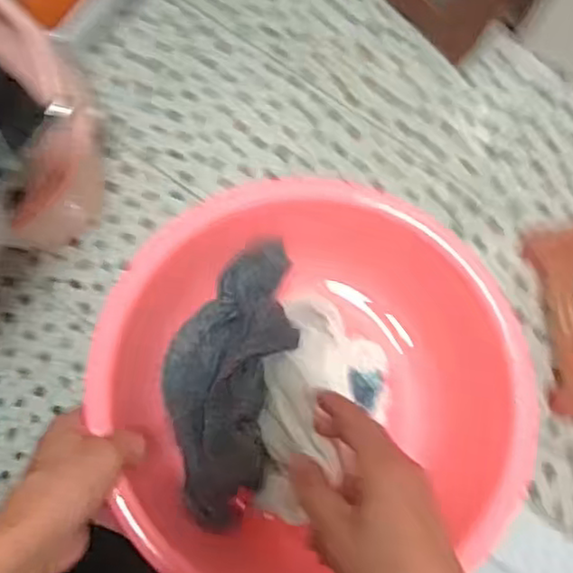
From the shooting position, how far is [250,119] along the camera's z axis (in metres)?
1.30

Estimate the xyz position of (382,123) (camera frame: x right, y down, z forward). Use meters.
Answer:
(0.176, -0.308, 1.294)

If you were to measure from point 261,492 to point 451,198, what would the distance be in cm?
84.8

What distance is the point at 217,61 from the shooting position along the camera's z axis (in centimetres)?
129.9

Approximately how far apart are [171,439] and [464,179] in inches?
35.11

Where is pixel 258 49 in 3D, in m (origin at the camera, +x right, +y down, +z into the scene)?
(-0.055, -0.458, 1.307)

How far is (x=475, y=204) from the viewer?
4.195ft

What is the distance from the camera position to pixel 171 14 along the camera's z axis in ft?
4.25

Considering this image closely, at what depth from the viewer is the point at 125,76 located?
1.27 metres

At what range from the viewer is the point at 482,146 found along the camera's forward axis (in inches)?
50.92

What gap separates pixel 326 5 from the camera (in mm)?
1299

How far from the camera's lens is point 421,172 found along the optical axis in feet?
4.18

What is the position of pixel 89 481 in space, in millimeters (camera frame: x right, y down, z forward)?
(-125, 121, 442)

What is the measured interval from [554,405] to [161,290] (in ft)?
2.98

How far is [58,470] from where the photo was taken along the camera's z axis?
43.6cm
